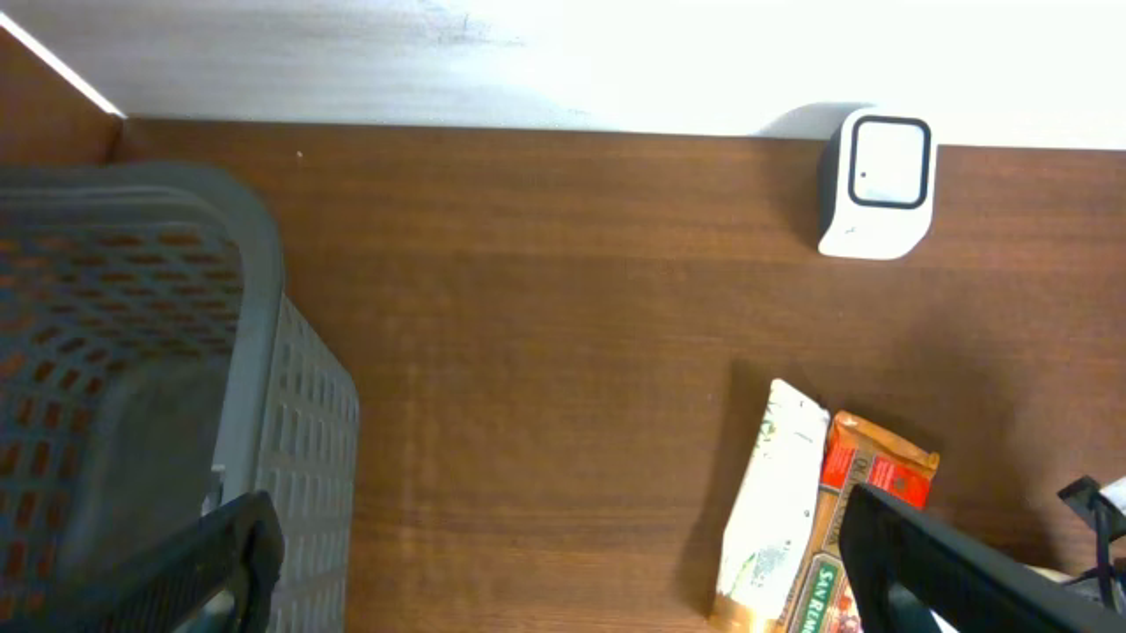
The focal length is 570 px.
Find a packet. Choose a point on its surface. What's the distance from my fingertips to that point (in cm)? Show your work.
Where the fingertips would meet: pixel (560, 521), depth ≈ 9.5 cm
Packet: pixel (776, 502), depth ≈ 47.5 cm
Ahead = object depth - fingertip depth = 47.5 - 9.5 = 38.0 cm
Right of the fingertips ≈ 17.7 cm
Down from the fingertips ≈ 11.9 cm
Straight-line distance = √(ahead² + right² + down²) = √(38.0² + 17.7² + 11.9²) = 43.6 cm
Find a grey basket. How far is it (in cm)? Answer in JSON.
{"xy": [178, 389], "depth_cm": 52.8}
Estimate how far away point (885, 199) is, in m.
0.53
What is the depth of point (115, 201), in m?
0.29
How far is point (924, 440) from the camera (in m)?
0.53
